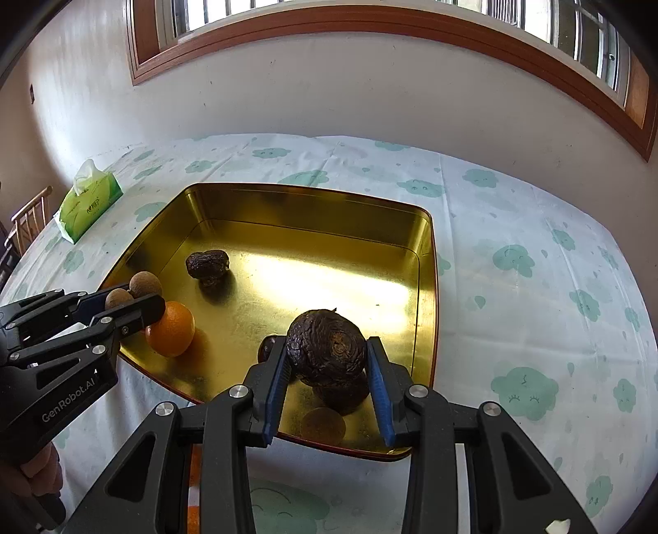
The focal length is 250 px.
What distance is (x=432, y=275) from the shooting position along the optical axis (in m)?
0.15

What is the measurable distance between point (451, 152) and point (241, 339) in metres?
0.54

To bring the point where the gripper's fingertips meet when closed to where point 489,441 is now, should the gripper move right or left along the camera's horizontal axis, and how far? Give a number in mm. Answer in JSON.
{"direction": "right", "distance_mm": 45}

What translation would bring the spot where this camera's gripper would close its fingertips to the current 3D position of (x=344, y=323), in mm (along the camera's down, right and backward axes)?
(-16, 7, 16)

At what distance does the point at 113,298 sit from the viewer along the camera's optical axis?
113 millimetres

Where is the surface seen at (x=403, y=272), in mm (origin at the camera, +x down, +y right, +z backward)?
(-6, 64, -209)

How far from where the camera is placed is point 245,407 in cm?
7.1

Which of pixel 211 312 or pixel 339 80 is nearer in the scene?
pixel 211 312

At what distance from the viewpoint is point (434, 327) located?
12.1 centimetres

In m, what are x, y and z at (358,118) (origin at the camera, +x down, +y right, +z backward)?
(-0.349, 0.066, -0.466)

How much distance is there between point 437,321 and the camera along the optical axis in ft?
0.40

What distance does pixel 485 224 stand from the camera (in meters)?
0.25

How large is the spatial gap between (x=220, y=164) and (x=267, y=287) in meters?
0.28

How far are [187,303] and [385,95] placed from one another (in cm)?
51.2

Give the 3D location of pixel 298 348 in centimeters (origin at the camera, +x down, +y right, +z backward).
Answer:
(3.0, -1.2, -10.4)

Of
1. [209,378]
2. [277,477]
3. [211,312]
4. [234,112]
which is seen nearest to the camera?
[277,477]

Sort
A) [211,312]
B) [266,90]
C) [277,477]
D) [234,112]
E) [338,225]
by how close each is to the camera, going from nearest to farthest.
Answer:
[277,477]
[211,312]
[338,225]
[266,90]
[234,112]

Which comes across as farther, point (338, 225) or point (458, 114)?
point (458, 114)

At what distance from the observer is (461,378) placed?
0.488 ft

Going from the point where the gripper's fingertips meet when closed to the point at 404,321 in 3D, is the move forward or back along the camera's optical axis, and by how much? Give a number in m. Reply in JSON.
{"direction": "forward", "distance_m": 0.050}

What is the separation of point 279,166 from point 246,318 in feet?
0.81

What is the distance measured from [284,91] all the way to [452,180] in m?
0.43

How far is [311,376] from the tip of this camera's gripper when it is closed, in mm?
30

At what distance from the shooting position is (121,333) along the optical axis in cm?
10.2

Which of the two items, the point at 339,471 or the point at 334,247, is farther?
the point at 334,247

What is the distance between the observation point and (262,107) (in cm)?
50.2

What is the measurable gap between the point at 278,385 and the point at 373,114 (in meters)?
0.55
